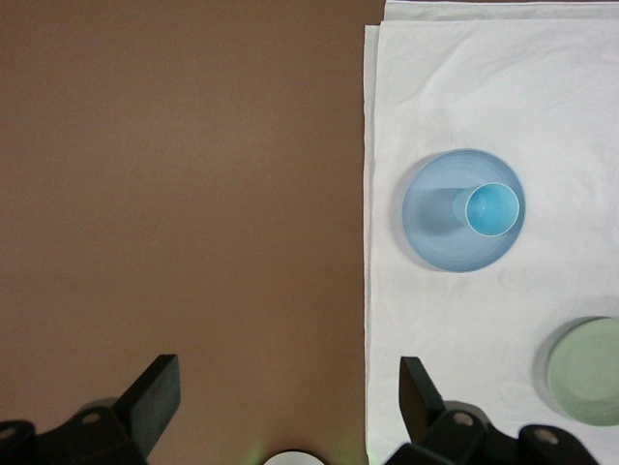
Please tell me the depth of the surface at x=272, y=63 as seen from the camera.
(A) 137 mm
(B) 284 mm
(C) 589 mm

C

What's the depth to the surface at x=443, y=98?
(A) 5820 mm
(B) 1262 mm
(C) 588 mm
(D) 2710 mm

C

How far from the camera would you say the surface at x=260, y=193 is?
(A) 622 mm
(B) 1198 mm

A

From this vantage point, how far off is the surface at x=571, y=46?
(A) 346 mm
(B) 211 mm
(C) 935 mm
(D) 569 mm

D

How far does the camera sit from the surface at x=568, y=274?
(A) 623 mm
(B) 2013 mm
(C) 346 mm
(D) 1120 mm

A

Between the surface at x=571, y=46 and the surface at x=568, y=274, what's the distance?
(A) 360 mm
(B) 777 mm
(C) 245 mm
(D) 529 mm

A

